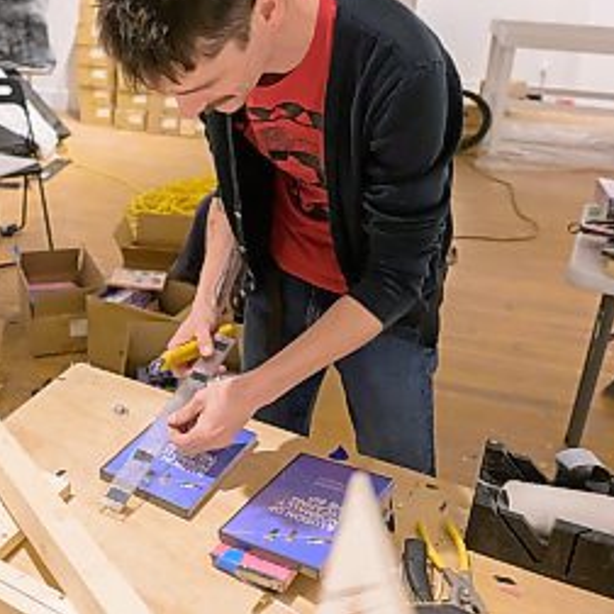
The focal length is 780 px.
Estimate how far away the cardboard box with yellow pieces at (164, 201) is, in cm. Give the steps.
Edges: (126, 210), (213, 191)
Physical span ≈ 32.0 cm
Apparent span = √((213 - 126)² + (210 - 191)²) = 89 px
Depth = focal length · physical span / apparent span = 780 · 32.0 / 89 = 280.4 cm
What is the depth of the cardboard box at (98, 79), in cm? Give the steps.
Edges: (75, 74), (116, 75)
Physical span ≈ 28.9 cm
Apparent span = √((116 - 75)² + (75 - 74)²) = 41 px
Depth = focal length · physical span / apparent span = 780 · 28.9 / 41 = 549.8 cm
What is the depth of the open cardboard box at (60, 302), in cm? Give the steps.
Edges: (60, 248), (60, 355)
Physical span ≈ 34.0 cm
Apparent span = 355 - 248 = 107 px
Depth = focal length · physical span / apparent span = 780 · 34.0 / 107 = 247.9 cm
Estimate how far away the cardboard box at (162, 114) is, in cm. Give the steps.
Edges: (159, 94), (159, 133)
Physical span ≈ 26.9 cm
Apparent span = 133 - 94 = 39 px
Depth = focal length · physical span / apparent span = 780 · 26.9 / 39 = 538.0 cm
